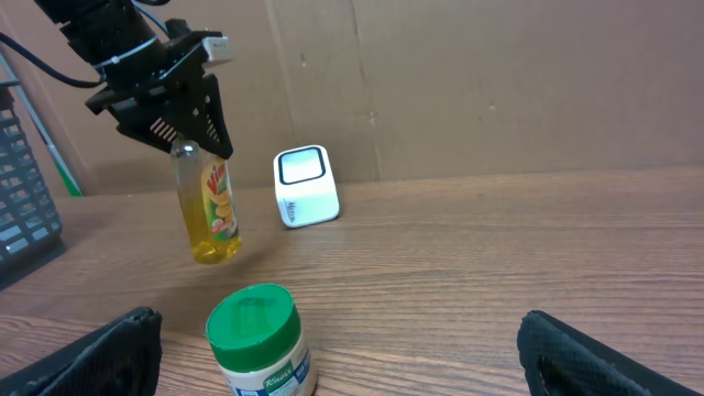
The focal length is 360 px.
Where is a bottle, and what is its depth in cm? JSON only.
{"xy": [204, 188], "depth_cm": 35.5}
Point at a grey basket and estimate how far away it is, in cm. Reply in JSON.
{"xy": [30, 223], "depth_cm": 55.9}
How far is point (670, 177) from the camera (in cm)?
48.4
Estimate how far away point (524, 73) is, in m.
0.51
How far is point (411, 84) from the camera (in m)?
0.56
